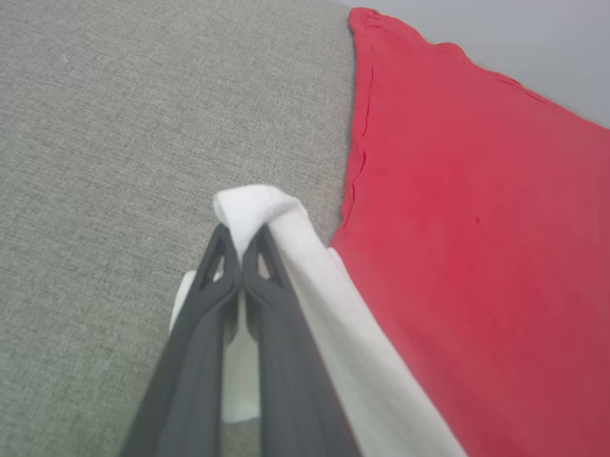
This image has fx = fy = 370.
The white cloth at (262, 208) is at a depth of 3.7 inches.
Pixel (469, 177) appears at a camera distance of 10.1 inches.
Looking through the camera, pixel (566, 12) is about 19.4 inches away.
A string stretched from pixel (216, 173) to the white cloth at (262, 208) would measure 3.7 inches.
